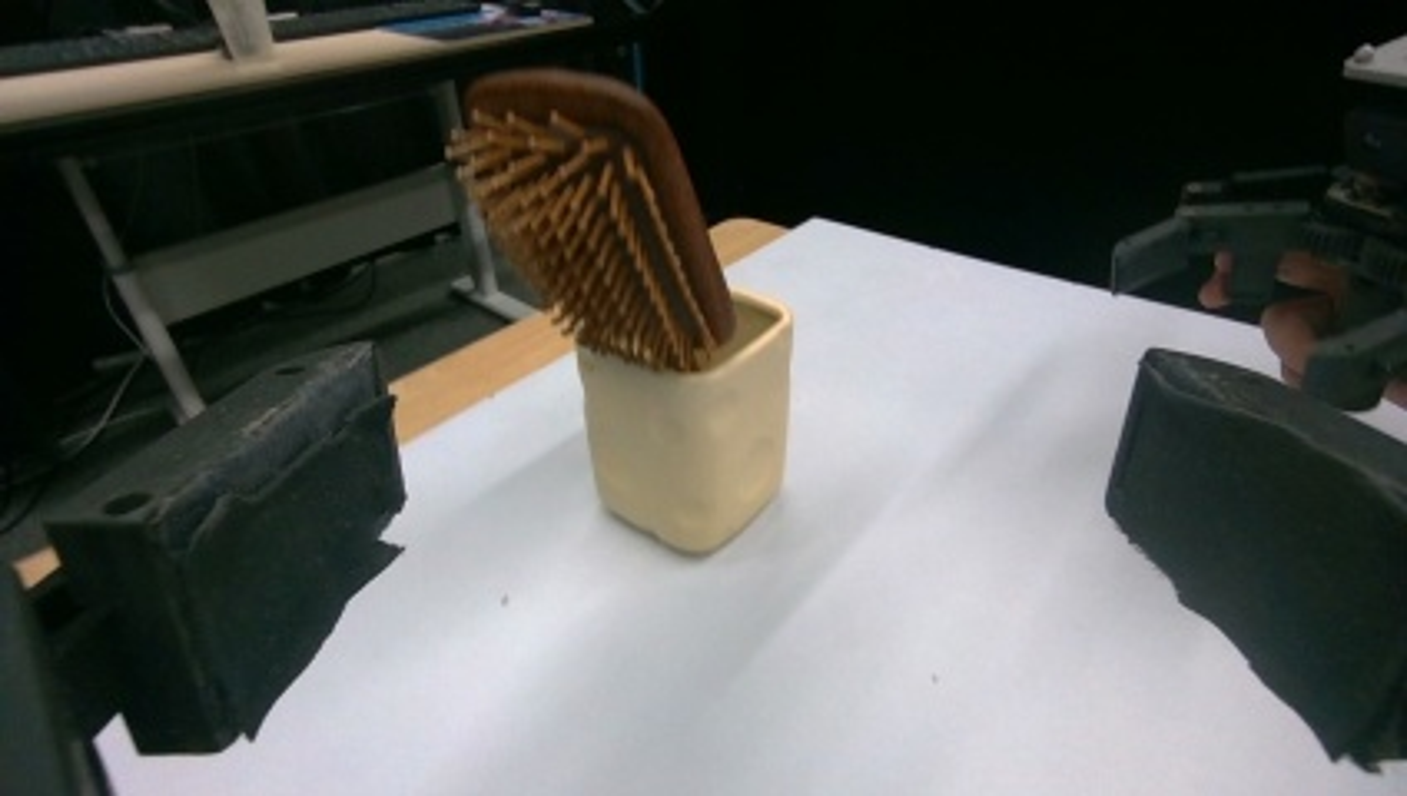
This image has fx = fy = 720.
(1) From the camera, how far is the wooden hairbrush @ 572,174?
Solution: about 227 mm
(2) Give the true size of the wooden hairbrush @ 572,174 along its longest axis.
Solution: about 123 mm
